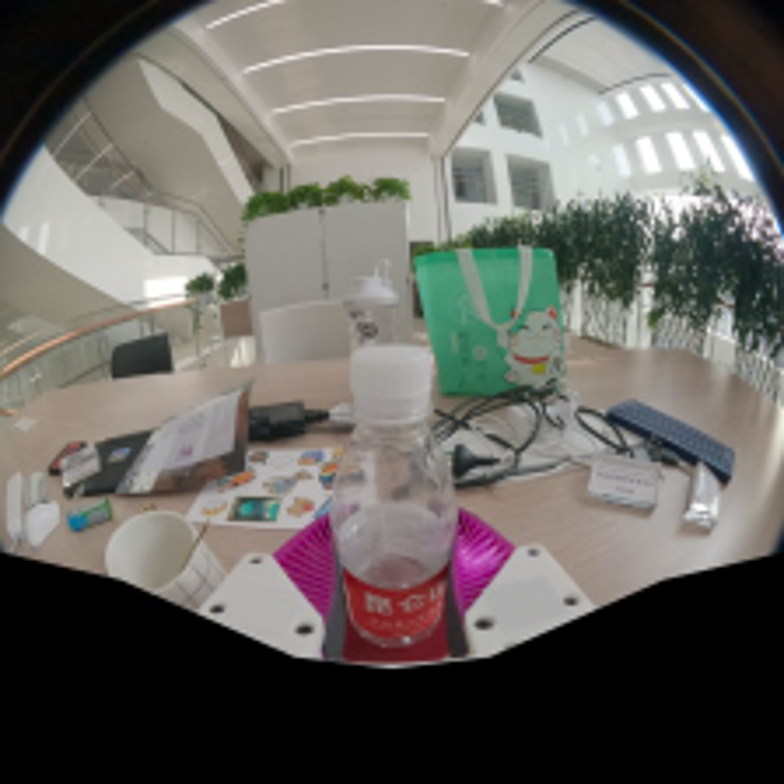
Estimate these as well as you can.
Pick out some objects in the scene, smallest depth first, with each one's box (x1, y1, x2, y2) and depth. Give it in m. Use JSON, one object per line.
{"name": "white card", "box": [588, 455, 658, 508], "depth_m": 0.244}
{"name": "sticker sheet", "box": [189, 448, 343, 528], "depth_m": 0.306}
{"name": "black power adapter", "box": [248, 402, 329, 441], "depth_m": 0.415}
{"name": "white bottle", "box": [343, 259, 399, 350], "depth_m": 0.439}
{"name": "green tote bag", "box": [416, 245, 567, 396], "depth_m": 0.466}
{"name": "green plant", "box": [242, 192, 290, 224], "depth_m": 2.332}
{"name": "green plant", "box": [287, 182, 326, 206], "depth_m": 2.391}
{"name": "green plant", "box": [322, 175, 368, 206], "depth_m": 2.397}
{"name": "green plant", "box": [371, 178, 413, 200], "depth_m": 2.410}
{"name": "green plant", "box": [186, 273, 214, 298], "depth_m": 2.527}
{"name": "green plant", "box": [217, 262, 248, 301], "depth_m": 2.626}

